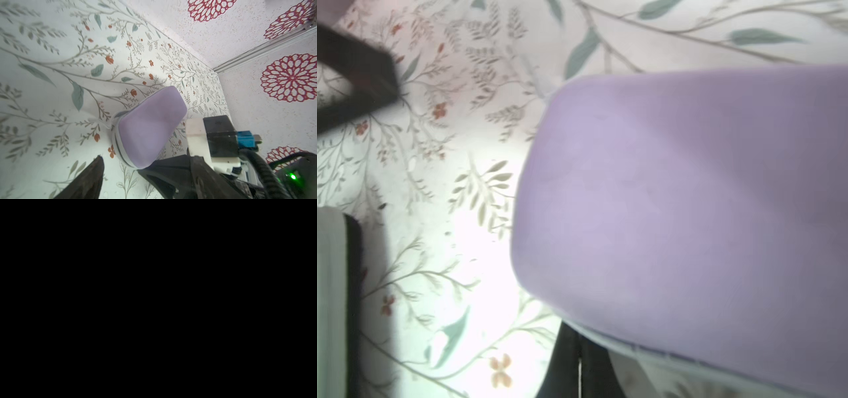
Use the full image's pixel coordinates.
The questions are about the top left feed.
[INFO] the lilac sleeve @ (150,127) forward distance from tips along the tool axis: 0.064 metres
